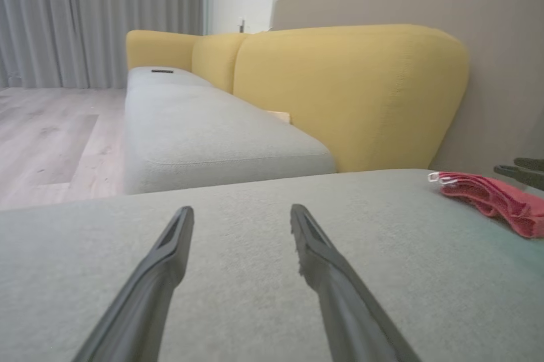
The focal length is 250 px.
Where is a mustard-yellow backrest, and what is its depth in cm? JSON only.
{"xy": [366, 82], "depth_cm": 65.1}
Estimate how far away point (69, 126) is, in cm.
172.7
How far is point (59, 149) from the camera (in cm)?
135.8
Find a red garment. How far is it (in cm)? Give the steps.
Pixel: (467, 185)
Edges: (490, 216), (506, 184)
Apparent size = √((506 − 490)² + (216 − 184)²) = 36 px
Actual size ≈ 5.3 cm
Distance from the camera = focal length × actual size ÷ apparent size = 250 × 5.3 ÷ 36 = 36.8 cm
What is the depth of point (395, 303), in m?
0.203
